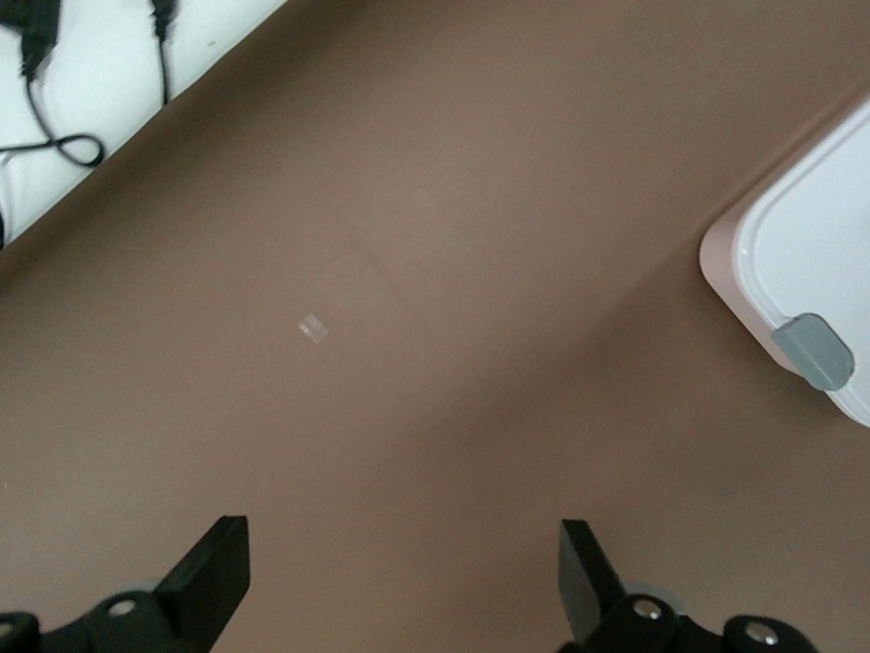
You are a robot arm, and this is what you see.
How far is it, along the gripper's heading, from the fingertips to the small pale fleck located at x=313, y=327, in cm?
Around 41.8 cm to go.
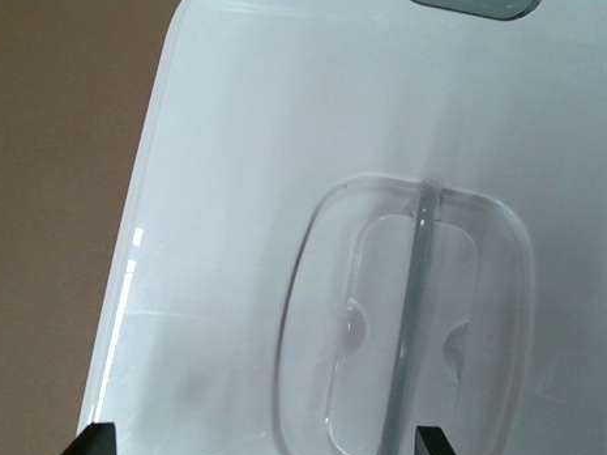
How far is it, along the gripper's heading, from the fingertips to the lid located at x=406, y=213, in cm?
Around 4.9 cm to go.
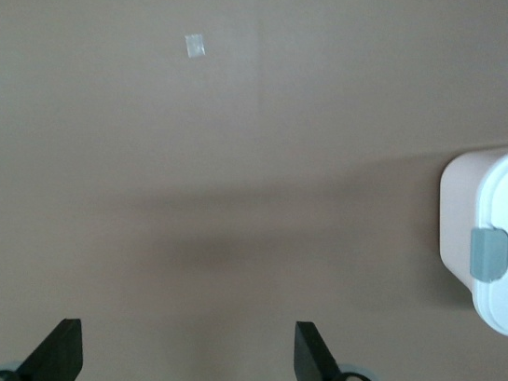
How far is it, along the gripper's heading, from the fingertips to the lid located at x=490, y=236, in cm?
Around 24.7 cm to go.
